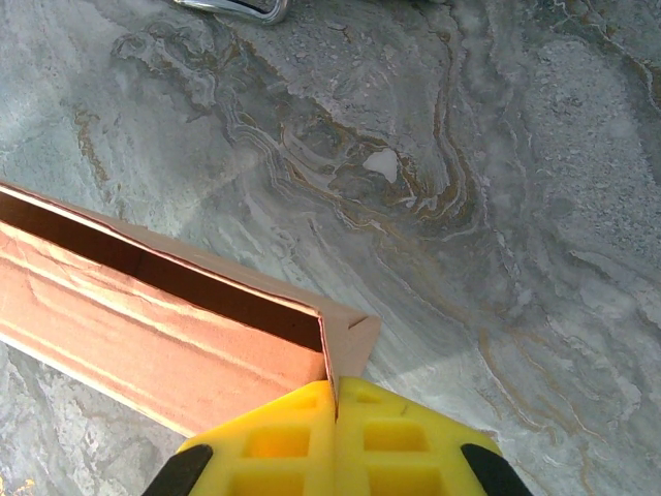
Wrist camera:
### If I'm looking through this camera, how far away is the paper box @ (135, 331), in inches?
4.5 inches

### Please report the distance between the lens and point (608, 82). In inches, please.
8.7 inches

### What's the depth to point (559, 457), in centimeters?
18.5 centimeters

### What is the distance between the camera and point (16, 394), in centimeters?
24.6 centimeters

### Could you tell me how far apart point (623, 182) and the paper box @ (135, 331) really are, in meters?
0.234 meters

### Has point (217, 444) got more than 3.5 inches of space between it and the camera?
No

